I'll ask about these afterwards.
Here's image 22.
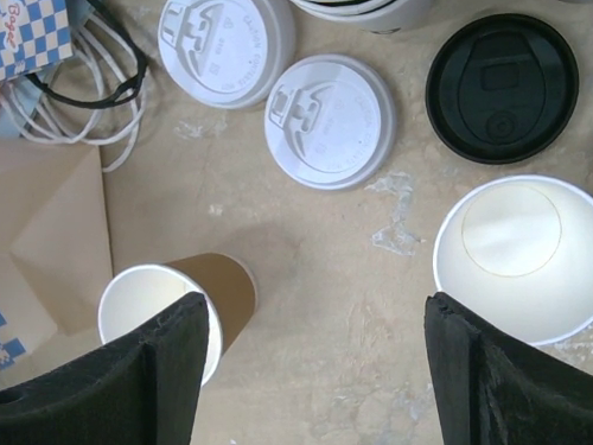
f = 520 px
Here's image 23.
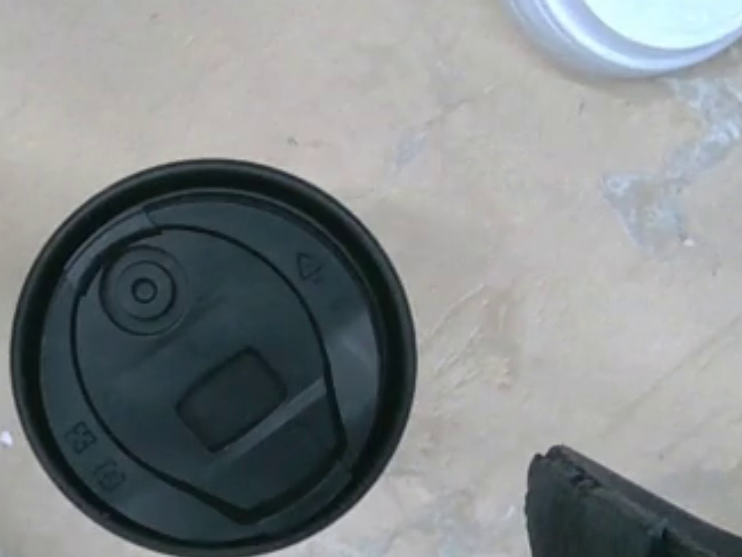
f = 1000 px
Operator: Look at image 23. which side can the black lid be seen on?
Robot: Left
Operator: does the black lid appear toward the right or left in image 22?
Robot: Right
